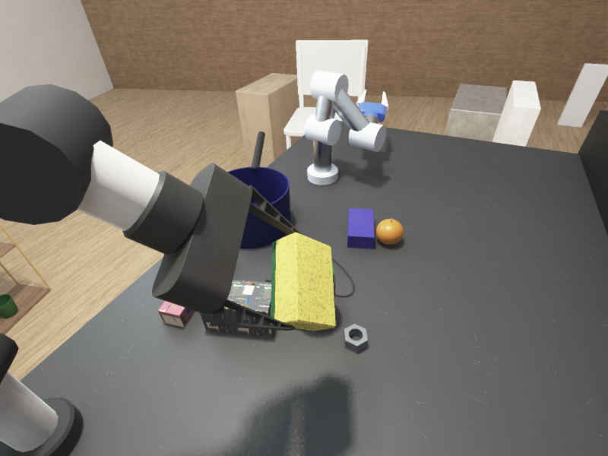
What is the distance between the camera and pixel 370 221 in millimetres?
795

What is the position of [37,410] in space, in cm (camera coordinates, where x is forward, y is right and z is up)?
(42.8, -34.7, -23.7)

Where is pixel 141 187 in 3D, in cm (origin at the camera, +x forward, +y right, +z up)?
(24.3, -12.0, 3.0)

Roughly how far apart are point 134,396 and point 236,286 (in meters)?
0.232

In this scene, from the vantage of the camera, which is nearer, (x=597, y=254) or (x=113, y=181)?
(x=113, y=181)

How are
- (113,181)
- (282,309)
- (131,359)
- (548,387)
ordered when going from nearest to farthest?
(113,181)
(282,309)
(548,387)
(131,359)

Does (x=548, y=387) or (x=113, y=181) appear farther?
(x=548, y=387)

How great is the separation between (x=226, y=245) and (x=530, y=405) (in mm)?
520

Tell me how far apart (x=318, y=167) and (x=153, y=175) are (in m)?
0.758

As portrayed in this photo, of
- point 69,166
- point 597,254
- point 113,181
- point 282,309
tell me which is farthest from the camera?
point 597,254

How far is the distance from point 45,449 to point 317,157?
0.825 metres

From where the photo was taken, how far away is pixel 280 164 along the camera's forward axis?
1.118m

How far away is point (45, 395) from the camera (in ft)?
1.730

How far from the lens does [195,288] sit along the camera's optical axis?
0.255 m

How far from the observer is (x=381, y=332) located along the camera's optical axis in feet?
1.957

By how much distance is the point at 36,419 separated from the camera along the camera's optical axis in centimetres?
42.5

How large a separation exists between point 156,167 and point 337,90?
2113mm

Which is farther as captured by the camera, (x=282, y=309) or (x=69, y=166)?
(x=282, y=309)

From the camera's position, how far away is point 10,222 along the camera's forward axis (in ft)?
6.740

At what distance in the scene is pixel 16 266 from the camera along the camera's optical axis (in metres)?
1.737

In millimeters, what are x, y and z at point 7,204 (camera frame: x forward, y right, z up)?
(206, -186, 15)

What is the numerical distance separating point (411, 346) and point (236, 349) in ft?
1.006

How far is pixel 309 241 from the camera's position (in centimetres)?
37.9
